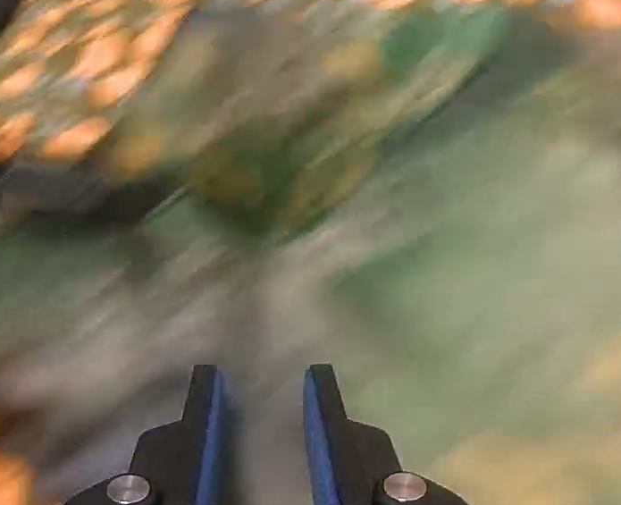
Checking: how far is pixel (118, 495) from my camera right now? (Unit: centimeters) roughly 7.1 cm
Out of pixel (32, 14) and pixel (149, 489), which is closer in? pixel (149, 489)
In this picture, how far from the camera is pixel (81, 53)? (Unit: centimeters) roughly 45.5 cm
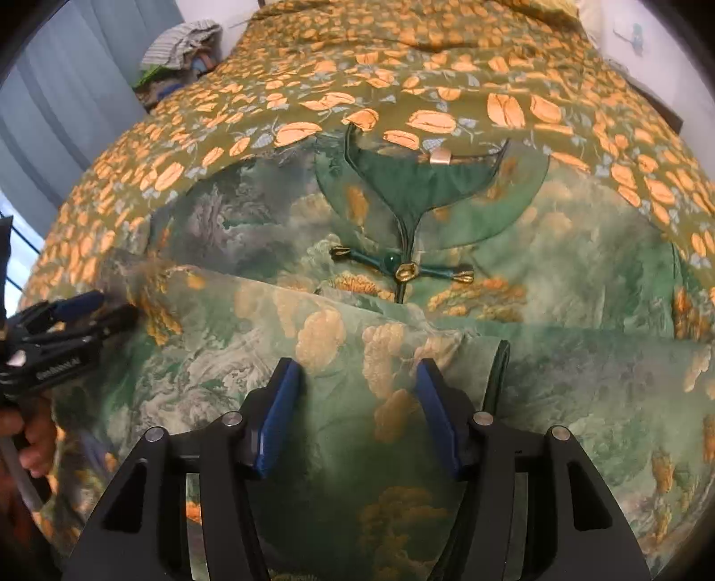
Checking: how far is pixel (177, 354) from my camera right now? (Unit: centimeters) roughly 12.5 cm
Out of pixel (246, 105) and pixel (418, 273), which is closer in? pixel (418, 273)
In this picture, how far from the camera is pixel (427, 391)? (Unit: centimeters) roughly 9.2 cm
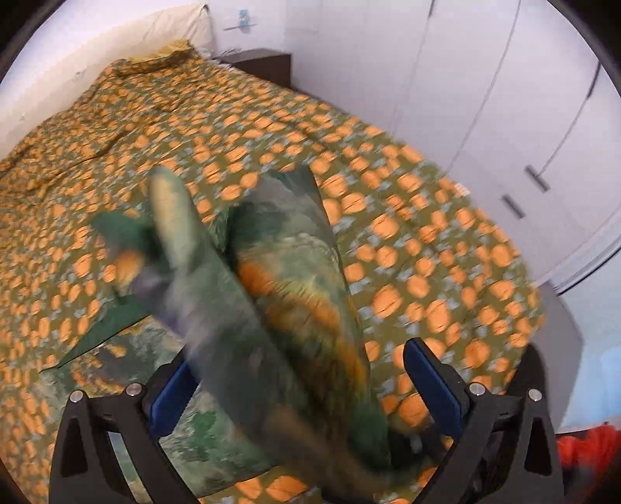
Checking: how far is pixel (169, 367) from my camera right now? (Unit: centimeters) roughly 7.8 cm
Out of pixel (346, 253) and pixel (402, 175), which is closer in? pixel (346, 253)
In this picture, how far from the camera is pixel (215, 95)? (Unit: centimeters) roughly 66.9 cm
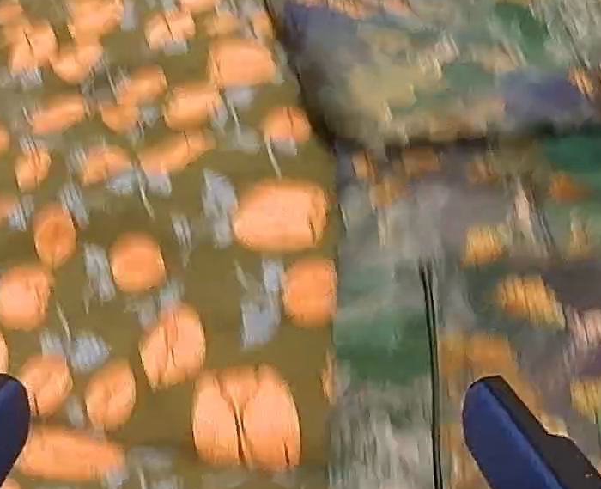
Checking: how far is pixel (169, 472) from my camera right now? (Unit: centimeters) roughly 18.3 cm
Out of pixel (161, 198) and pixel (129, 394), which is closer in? pixel (129, 394)
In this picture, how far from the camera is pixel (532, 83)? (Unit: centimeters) roughly 26.3 cm
